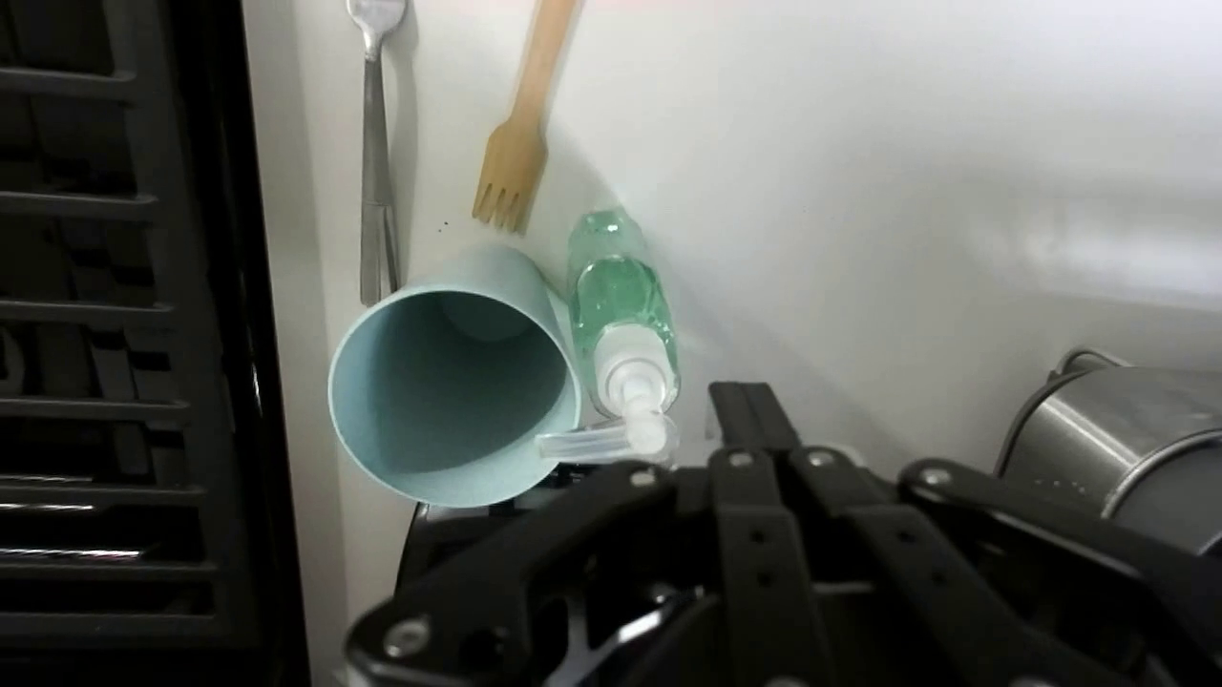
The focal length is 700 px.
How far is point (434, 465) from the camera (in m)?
0.282
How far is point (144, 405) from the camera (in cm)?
35.0
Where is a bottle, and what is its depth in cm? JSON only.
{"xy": [617, 301], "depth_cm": 24.1}
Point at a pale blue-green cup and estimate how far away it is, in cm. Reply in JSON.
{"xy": [452, 383], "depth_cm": 33.7}
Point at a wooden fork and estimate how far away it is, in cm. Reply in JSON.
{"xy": [516, 154], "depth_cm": 34.2}
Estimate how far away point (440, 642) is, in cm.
8.5
